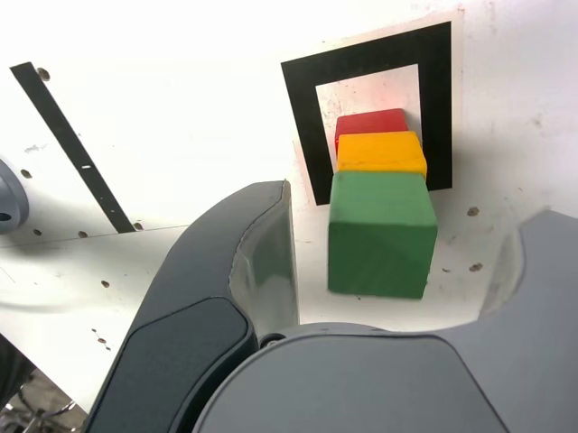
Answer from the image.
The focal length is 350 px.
- How far away does point (330, 103) sit from the point where this was shot? Give it in cm. Roughly is fine.
- 23 cm.
- Estimate the camera's range to the yellow cube near (381, 152). Give it in cm. Roughly is fine.
- 17 cm.
- Which lies at a shorter distance from the camera: point (219, 32) or point (384, 159)?
- Point (384, 159).
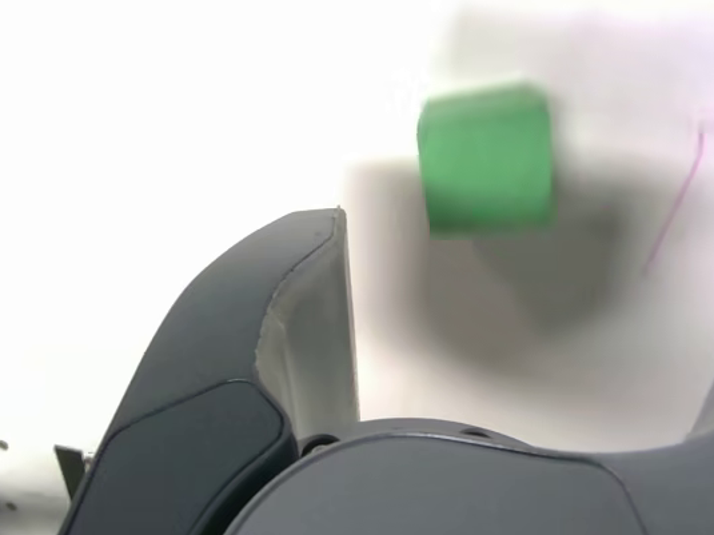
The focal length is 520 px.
- How far away does the green cube near (487, 160) sit from the point where this was shot? Give it in cm. Roughly is fine.
- 16 cm.
- Estimate the camera's range to point (126, 272). Give it in cm. Roughly is fine.
- 26 cm.
- Which lies at a shorter distance from the camera: point (135, 400) or point (579, 236)?
- Point (135, 400).
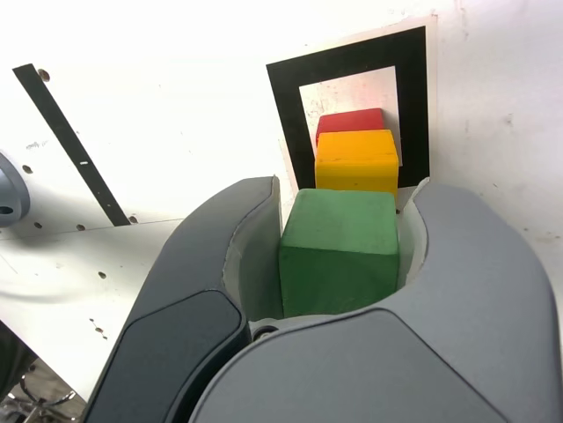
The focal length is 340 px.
- How far away does the green cube near (339, 249) sit from the point where this was shot? Give it in cm. Roughly is fine.
- 11 cm.
- Estimate the camera's range to the yellow cube near (356, 161). Give it in cm. Roughly is fine.
- 17 cm.
- Which lies at a shorter distance from the camera: point (377, 80) or point (27, 335)?
- Point (377, 80).
